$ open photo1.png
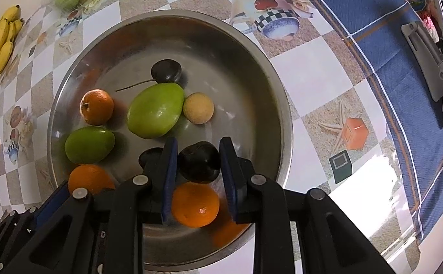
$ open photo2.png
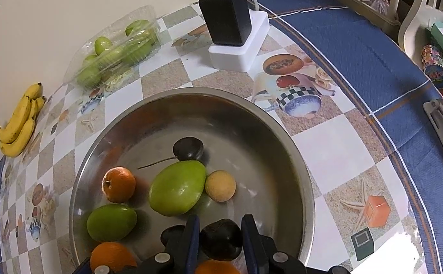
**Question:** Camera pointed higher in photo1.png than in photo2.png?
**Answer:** no

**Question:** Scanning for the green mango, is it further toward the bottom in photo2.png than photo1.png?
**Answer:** yes

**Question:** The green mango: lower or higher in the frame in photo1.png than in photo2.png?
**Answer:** higher

